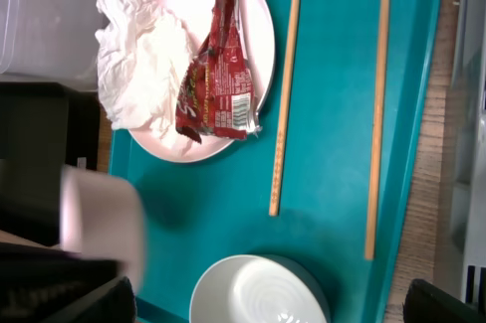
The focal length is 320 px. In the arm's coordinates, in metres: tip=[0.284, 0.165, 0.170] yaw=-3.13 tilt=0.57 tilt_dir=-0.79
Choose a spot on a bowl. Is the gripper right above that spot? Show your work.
Bowl: pixel (258, 311)
Spot straight below the gripper: (358, 215)
Gap right in the picture ≈ -0.085 m
Gap up in the picture ≈ -0.093 m
Picture right, in the arm's axes = (cos(yaw), sin(yaw)) = (cos(-3.13), sin(-3.13)) = (-1.000, -0.012)
Picture up, in the arm's axes = (-sin(yaw), cos(yaw)) = (0.012, -1.000)
Move = gap right × picture right + gap up × picture up = -0.085 × (-1.000, -0.012) + (-0.093) × (0.012, -1.000) = (0.084, 0.094) m
New position = tip + move = (0.284, 0.165) + (0.084, 0.094) = (0.368, 0.259) m
Distance to move = √(0.084² + 0.094²) = 0.126 m
Lined up (within 0.02 m)? 0.126 ≥ 0.02, so no
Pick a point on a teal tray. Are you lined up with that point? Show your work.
Teal tray: pixel (205, 197)
Spot straight below the gripper: (358, 215)
Gap right in the picture ≈ -0.146 m
Gap up in the picture ≈ 0.008 m
Picture right, in the arm's axes = (cos(yaw), sin(yaw)) = (cos(-3.13), sin(-3.13)) = (-1.000, -0.012)
Picture up, in the arm's axes = (-sin(yaw), cos(yaw)) = (0.012, -1.000)
Move = gap right × picture right + gap up × picture up = -0.146 × (-1.000, -0.012) + 0.008 × (0.012, -1.000) = (0.146, -0.006) m
New position = tip + move = (0.284, 0.165) + (0.146, -0.006) = (0.430, 0.159) m
Distance to move = √(0.146² + (-0.006)²) = 0.146 m
Lined up (within 0.02 m)? 0.146 ≥ 0.02, so no
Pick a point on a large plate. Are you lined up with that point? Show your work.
Large plate: pixel (185, 14)
Spot straight below the gripper: (358, 215)
Gap right in the picture ≈ -0.168 m
Gap up in the picture ≈ 0.188 m
Picture right, in the arm's axes = (cos(yaw), sin(yaw)) = (cos(-3.13), sin(-3.13)) = (-1.000, -0.012)
Picture up, in the arm's axes = (-sin(yaw), cos(yaw)) = (0.012, -1.000)
Move = gap right × picture right + gap up × picture up = -0.168 × (-1.000, -0.012) + 0.188 × (0.012, -1.000) = (0.170, -0.186) m
New position = tip + move = (0.284, 0.165) + (0.170, -0.186) = (0.454, -0.021) m
Distance to move = √(0.170² + (-0.186)²) = 0.252 m
Lined up (within 0.02 m)? 0.252 ≥ 0.02, so no
